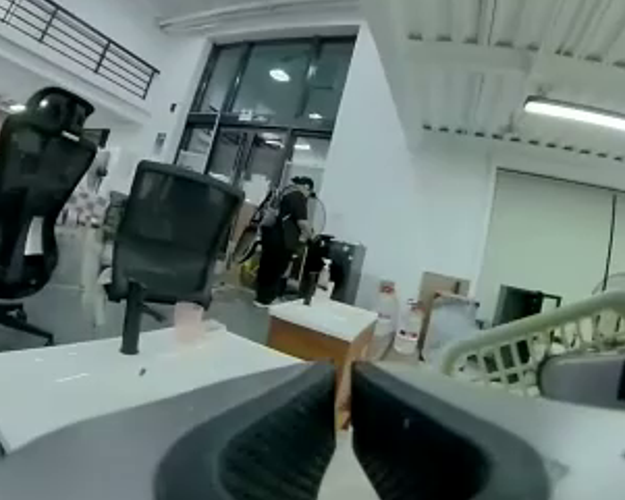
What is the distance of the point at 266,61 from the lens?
18.036 ft

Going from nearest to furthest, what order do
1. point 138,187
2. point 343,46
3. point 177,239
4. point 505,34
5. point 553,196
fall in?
point 138,187 → point 177,239 → point 505,34 → point 553,196 → point 343,46

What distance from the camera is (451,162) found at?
3.866 metres

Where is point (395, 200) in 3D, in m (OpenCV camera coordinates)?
(1.127, -0.668, 4.118)

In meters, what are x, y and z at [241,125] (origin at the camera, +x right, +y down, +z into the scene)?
(-1.344, -2.287, 5.494)

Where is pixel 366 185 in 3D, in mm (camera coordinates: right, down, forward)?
(751, -896, 4265)

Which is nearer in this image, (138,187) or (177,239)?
(138,187)

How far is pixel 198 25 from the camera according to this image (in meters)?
5.484

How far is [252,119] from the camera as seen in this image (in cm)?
537.5

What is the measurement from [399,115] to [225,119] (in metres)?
3.703

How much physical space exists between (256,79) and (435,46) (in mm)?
4369

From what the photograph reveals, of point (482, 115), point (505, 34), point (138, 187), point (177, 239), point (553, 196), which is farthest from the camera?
point (553, 196)

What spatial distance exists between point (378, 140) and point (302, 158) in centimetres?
143.2

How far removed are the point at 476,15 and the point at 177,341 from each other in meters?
2.574

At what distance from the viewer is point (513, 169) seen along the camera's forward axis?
3.588 meters

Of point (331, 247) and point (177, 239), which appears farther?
point (331, 247)

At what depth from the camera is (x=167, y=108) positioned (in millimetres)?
5737

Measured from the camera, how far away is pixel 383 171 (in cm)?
418.7

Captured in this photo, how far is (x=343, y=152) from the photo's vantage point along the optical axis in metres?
4.404

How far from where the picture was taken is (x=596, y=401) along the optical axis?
0.110 m

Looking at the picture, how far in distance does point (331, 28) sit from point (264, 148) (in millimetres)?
2458

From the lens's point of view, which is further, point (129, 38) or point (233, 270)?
point (129, 38)

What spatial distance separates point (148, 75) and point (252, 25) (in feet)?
8.227
